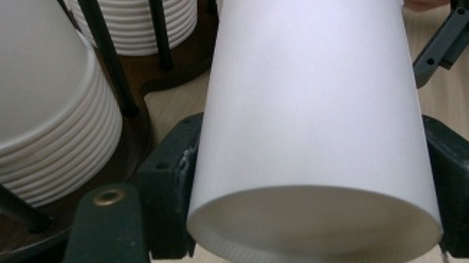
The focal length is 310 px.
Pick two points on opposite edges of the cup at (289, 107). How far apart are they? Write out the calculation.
Actual size: about 5.0 cm
Opposite edges: (205, 107), (419, 107)
Apparent size = 419 - 205 = 214 px
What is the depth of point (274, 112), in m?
0.060
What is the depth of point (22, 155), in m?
0.109
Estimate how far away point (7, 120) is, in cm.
10.0
